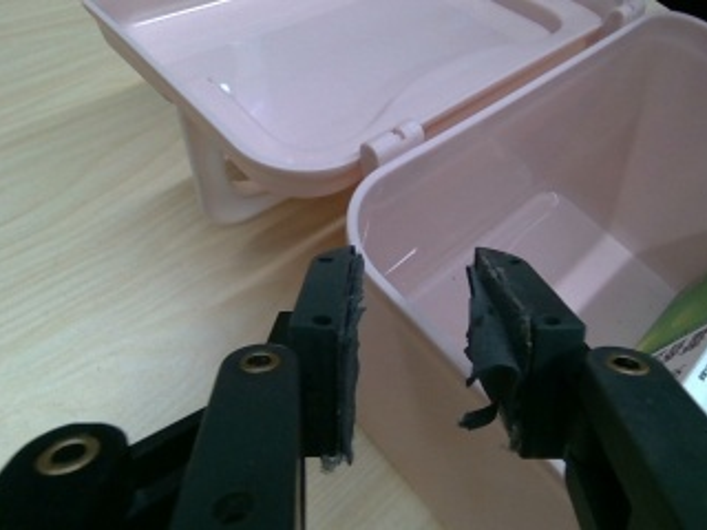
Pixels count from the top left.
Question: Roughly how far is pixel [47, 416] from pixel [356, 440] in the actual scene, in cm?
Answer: Somewhere around 13.5 cm.

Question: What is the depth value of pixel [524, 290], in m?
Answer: Looks like 0.086 m.

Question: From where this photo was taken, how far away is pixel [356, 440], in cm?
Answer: 22.3 cm, roughly.

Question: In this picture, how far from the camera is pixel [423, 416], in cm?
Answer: Depth: 15.2 cm.

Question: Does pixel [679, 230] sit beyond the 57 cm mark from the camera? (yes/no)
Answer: no

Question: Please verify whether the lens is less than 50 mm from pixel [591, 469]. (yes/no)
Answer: no

